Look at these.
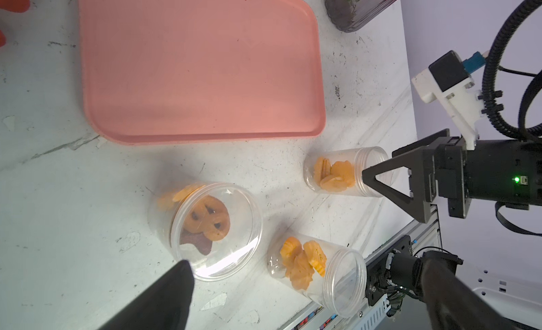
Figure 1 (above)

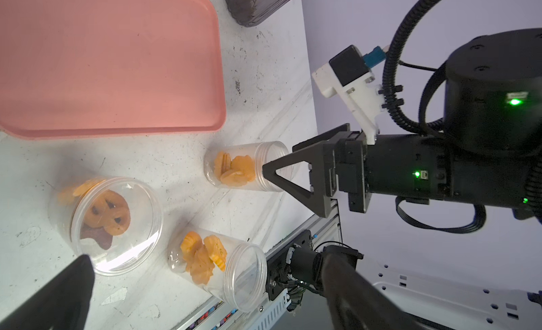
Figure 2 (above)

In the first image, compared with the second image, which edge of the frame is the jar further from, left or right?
left
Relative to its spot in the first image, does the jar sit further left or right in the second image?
left
